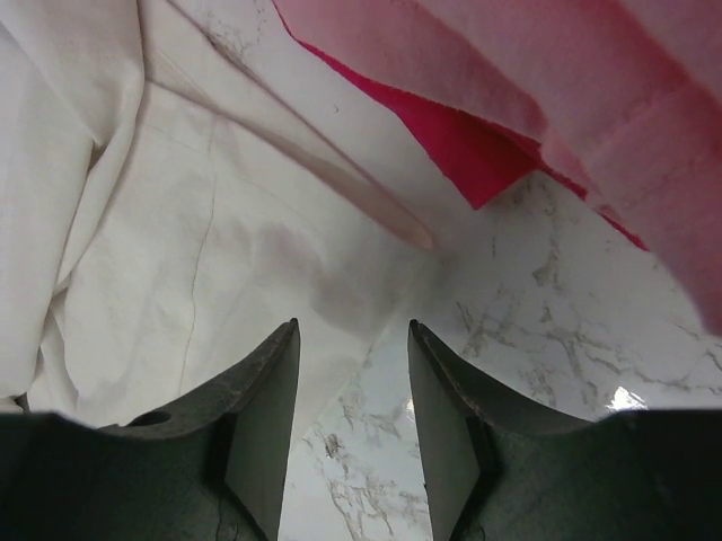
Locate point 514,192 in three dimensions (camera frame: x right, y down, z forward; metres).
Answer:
(0.045, -0.023, 0.128)

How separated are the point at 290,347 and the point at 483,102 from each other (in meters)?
0.082

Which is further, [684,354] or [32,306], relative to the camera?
[32,306]

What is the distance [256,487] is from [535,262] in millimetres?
96

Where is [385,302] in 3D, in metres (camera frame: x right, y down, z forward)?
(0.010, 0.011, 0.162)

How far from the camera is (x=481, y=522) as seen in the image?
68 mm

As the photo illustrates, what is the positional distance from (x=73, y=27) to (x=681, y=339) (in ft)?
0.795

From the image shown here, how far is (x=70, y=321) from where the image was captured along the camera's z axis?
29.7cm

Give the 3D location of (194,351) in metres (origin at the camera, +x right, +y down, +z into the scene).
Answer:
(-0.086, 0.042, 0.231)

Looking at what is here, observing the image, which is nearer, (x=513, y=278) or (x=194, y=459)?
(x=194, y=459)

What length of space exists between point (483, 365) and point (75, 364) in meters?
0.295

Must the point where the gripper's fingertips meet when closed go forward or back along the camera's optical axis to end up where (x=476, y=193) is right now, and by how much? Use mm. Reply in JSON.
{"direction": "back", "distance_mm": 29}

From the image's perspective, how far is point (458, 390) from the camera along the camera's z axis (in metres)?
0.088

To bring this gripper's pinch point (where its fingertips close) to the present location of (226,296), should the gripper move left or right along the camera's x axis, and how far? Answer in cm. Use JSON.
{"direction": "left", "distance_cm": 6.0}

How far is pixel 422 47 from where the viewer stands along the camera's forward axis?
3.05 inches

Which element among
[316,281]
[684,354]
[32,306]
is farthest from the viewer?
[32,306]

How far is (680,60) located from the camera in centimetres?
3.4

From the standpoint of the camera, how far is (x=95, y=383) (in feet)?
0.995

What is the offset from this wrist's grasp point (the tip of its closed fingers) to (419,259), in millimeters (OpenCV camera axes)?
(22, -25, 1)

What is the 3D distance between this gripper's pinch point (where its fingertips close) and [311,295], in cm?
3.6

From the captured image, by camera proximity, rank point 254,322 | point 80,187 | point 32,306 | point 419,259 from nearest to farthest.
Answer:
1. point 419,259
2. point 254,322
3. point 80,187
4. point 32,306

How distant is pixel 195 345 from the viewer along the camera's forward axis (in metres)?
0.229

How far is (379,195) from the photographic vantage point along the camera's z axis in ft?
0.498

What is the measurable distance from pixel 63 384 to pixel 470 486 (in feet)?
1.183

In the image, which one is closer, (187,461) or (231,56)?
(187,461)

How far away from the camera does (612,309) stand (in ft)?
0.401

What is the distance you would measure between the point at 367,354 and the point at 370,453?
0.046 meters
